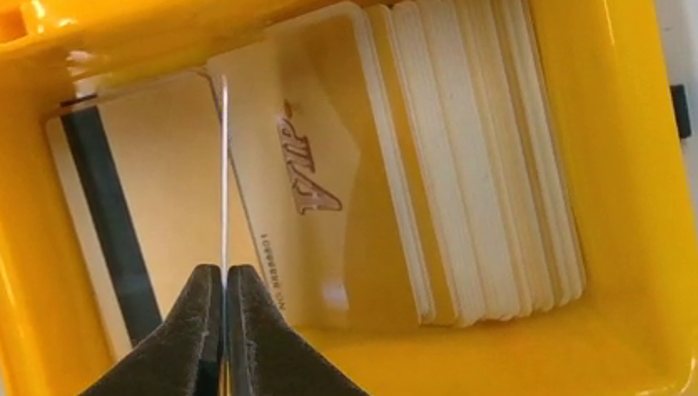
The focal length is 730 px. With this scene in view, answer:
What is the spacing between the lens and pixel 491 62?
18.9 centimetres

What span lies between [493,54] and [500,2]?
1.3cm

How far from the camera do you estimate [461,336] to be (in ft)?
0.652

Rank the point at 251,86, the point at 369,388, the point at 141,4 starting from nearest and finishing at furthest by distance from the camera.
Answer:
the point at 141,4, the point at 369,388, the point at 251,86

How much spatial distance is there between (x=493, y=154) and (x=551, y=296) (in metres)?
0.040

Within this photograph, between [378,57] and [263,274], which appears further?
[263,274]

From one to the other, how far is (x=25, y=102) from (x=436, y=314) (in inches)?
5.37

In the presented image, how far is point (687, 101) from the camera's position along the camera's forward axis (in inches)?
7.29

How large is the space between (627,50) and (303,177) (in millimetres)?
92

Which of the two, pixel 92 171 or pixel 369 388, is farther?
pixel 92 171

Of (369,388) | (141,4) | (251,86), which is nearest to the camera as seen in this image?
(141,4)

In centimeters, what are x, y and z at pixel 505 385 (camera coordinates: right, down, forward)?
(3.6, 4.4, 17.8)

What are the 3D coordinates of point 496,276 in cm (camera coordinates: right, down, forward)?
(3.7, 2.0, 19.7)

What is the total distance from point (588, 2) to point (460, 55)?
42mm

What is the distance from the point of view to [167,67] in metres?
0.211

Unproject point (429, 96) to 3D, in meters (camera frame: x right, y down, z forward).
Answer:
(0.020, -0.026, 0.191)

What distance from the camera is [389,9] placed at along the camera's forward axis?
190 mm

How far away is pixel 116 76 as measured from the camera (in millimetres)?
207

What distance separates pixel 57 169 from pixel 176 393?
6.50 inches

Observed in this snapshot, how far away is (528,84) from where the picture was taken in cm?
19.0

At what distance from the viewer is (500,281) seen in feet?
0.647

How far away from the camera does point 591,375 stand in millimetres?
174
